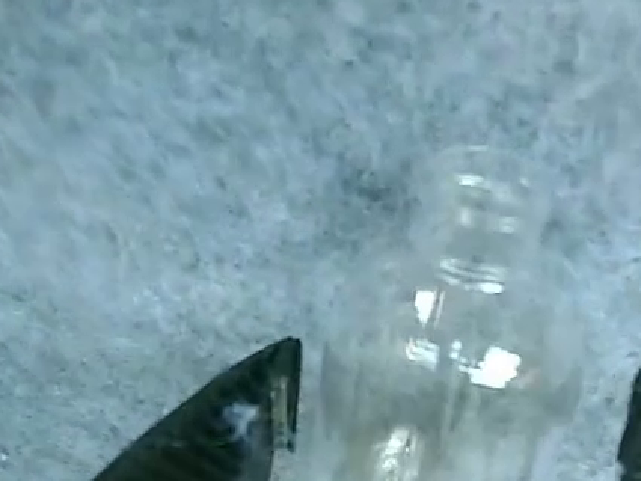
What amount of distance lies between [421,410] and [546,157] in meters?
0.05

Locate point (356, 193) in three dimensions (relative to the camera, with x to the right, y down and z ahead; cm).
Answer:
(0.6, -0.8, 11.9)

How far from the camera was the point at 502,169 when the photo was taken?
0.369 feet

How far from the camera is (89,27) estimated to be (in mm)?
112

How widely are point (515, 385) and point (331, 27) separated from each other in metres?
0.07

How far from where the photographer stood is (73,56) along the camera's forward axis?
0.11 metres

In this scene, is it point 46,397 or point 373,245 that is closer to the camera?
point 373,245

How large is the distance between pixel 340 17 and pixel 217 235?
0.152 feet

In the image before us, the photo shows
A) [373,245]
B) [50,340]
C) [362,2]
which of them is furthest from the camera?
[50,340]

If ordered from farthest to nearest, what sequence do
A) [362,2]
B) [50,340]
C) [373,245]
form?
[50,340] → [373,245] → [362,2]

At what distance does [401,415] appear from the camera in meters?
0.13

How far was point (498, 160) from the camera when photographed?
11.2 centimetres

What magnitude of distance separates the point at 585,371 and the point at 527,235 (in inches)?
1.27

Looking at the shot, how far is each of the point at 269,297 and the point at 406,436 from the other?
3.8 cm

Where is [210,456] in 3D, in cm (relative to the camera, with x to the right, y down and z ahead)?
(-1.5, 3.0, 9.7)

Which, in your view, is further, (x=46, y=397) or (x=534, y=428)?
(x=46, y=397)

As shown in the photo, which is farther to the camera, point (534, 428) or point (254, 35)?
point (534, 428)

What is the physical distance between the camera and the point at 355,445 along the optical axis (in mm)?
138

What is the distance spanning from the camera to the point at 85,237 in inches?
5.19

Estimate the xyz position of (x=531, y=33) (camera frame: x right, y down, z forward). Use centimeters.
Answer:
(3.2, -3.1, 10.1)

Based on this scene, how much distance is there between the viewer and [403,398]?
0.426ft

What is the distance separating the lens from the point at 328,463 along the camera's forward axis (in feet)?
0.47

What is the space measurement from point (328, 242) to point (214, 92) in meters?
0.03
